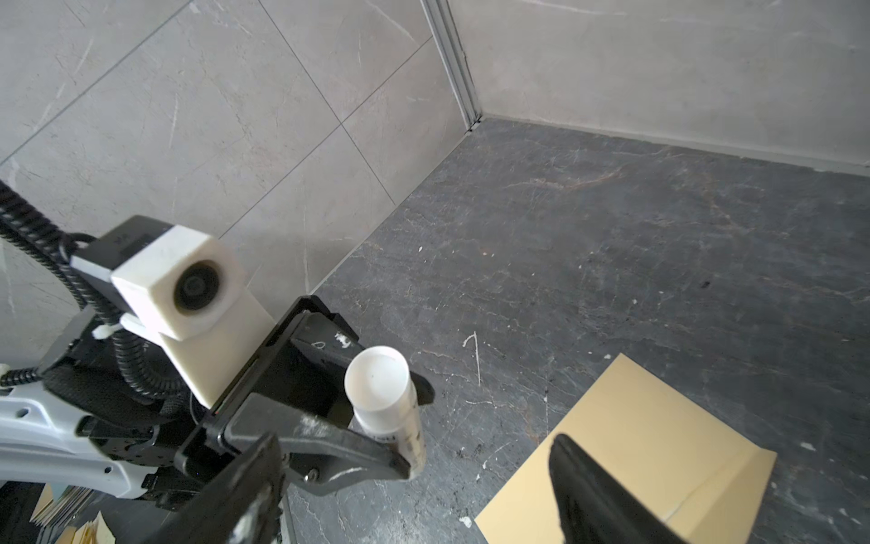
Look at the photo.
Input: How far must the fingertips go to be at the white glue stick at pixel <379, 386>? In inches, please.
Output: 0.9 inches
